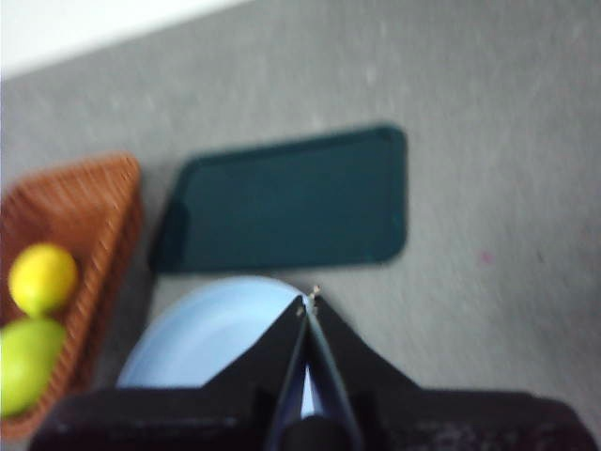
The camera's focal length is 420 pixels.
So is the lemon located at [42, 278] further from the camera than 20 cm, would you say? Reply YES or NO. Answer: YES
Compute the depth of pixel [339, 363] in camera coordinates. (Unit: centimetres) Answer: Around 9 cm.
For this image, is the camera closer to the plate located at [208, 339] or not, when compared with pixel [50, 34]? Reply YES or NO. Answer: YES
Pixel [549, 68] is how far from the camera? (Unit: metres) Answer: Somewhere near 0.40 m.
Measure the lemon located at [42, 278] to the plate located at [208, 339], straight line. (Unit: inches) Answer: My estimate is 7 in.
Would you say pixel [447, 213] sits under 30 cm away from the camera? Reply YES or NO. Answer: NO
